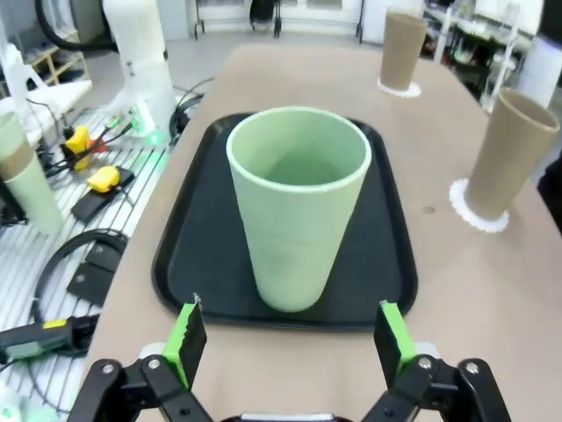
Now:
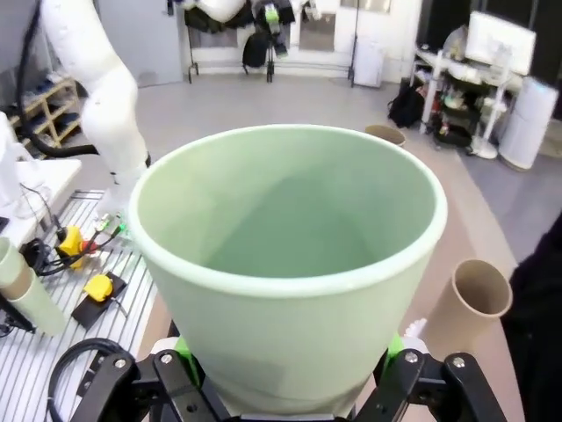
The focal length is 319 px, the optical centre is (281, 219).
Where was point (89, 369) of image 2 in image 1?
[83, 261]
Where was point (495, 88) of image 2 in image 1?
[504, 46]
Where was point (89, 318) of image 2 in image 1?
[90, 212]
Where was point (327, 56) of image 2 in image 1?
[335, 13]
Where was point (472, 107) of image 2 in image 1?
[482, 63]
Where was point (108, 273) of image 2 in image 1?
[116, 167]
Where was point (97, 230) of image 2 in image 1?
[106, 127]
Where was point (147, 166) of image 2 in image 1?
[165, 59]
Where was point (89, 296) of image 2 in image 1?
[92, 189]
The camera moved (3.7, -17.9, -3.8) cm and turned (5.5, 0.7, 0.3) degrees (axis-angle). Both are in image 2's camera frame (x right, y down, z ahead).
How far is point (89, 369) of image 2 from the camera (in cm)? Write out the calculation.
Same point in image 1: (83, 261)
Lens distortion: too large to triangulate
Depth by eye ≈ 50.4 cm
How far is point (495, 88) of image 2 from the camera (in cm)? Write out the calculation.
Same point in image 1: (504, 46)
Lens distortion: too large to triangulate
Depth by eye ≈ 227.0 cm
